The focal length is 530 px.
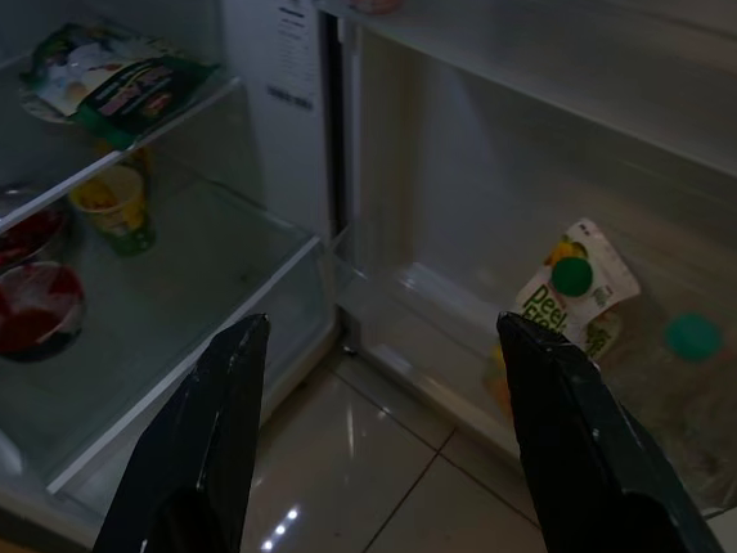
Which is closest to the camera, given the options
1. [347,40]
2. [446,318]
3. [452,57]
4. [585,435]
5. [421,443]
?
[585,435]

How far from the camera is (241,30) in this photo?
0.508 metres

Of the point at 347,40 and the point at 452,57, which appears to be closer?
the point at 452,57

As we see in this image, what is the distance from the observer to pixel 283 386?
0.776 m

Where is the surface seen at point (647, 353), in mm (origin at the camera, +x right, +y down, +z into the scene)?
(183, 50, 346)

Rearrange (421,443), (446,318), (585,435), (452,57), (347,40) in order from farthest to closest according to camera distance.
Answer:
(421,443) > (446,318) > (347,40) > (452,57) > (585,435)

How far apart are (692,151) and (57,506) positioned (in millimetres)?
596

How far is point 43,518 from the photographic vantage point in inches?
19.09

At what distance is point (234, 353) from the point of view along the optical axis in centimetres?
8.9

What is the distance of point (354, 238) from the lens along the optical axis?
0.582 metres

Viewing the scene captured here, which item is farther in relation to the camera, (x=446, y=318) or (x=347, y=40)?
(x=446, y=318)

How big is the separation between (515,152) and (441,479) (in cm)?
53.5

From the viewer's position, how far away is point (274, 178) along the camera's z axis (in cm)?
65.1

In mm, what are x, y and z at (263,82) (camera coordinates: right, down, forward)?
(-110, -201, 541)

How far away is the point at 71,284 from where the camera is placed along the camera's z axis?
57.0 cm

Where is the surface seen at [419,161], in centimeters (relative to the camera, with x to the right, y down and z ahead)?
(4.7, -10.7, 48.9)

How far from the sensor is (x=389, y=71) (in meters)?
0.438

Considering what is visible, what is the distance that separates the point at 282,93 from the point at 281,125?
0.140ft

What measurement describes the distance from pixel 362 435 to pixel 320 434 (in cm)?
6.4

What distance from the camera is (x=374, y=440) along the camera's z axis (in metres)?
0.806

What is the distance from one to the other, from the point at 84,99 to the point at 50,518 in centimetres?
40.2

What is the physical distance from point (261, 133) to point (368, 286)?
216 mm
